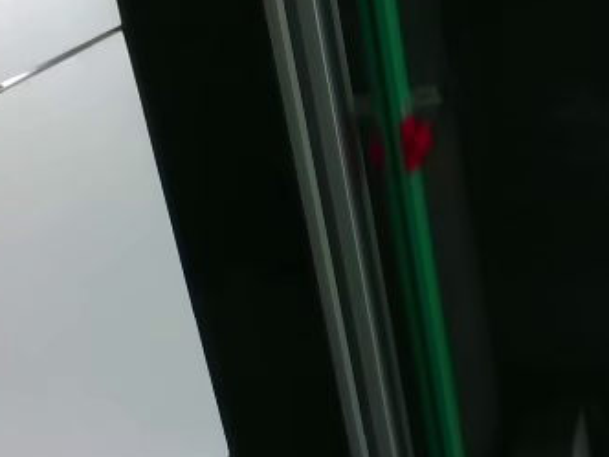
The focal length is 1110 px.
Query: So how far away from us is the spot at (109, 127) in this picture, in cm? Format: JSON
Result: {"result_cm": 84.7}
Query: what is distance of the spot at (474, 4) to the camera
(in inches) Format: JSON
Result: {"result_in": 73.4}
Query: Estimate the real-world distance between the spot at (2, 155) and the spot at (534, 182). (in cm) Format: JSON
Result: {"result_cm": 135.1}
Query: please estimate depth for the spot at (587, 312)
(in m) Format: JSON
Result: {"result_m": 1.983}
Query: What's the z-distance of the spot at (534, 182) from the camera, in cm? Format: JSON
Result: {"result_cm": 193.0}
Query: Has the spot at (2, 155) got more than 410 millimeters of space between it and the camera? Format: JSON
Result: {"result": true}
